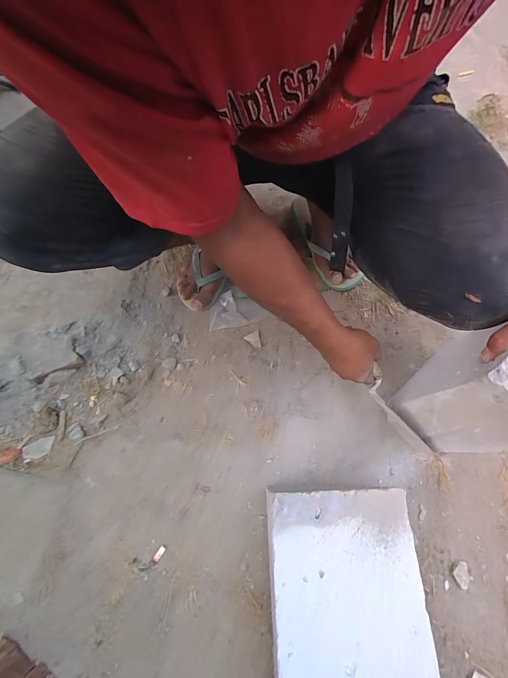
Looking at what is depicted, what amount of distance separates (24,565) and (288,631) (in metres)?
0.415

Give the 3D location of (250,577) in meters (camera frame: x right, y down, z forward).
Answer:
(-0.006, 0.380, 0.488)

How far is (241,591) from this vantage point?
0.480 m

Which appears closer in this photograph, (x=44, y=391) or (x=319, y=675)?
(x=319, y=675)

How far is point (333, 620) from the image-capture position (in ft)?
1.268

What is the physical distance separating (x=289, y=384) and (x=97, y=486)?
0.395 metres

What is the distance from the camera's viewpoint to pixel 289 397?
61.1cm

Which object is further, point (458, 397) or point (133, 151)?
point (458, 397)

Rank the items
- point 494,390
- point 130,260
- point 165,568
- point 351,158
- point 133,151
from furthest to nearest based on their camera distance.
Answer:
point 165,568 > point 130,260 > point 351,158 > point 494,390 > point 133,151

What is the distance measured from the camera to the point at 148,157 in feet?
0.741

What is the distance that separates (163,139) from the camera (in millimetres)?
214

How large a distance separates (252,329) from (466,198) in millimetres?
443

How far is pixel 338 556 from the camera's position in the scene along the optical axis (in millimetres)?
415

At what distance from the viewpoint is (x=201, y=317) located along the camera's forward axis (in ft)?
2.292

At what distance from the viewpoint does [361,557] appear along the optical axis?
0.416 metres

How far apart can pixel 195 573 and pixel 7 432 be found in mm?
421

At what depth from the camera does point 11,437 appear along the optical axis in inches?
22.11

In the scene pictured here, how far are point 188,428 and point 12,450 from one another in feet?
1.014

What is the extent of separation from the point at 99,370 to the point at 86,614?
395 millimetres

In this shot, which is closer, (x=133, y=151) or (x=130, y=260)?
(x=133, y=151)

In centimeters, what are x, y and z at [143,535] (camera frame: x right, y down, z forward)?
(-18.5, 32.9, 51.1)

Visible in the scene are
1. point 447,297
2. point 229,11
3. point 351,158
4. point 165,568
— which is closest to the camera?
point 229,11

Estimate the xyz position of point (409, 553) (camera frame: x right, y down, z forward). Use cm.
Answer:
(21.2, 29.2, 41.6)
